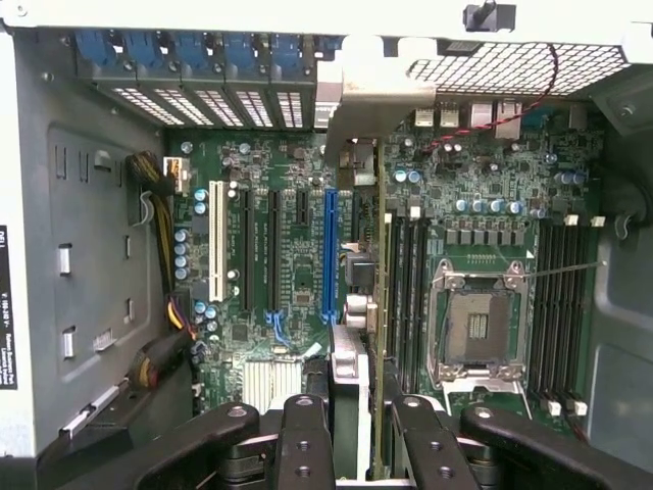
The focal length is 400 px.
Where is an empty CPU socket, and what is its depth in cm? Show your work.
Position in the image: (476, 328)
Endpoints: (477, 363), (480, 291)
Size in the image = √((480 − 477)² + (363 − 291)²) = 72 px
Actual size ≈ 5.7 cm
Distance from the camera = focal length × actual size / size in the image = 400 × 5.7 / 72 = 31.7 cm
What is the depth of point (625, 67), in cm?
20.9
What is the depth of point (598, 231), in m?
0.31
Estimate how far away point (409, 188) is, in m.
0.30
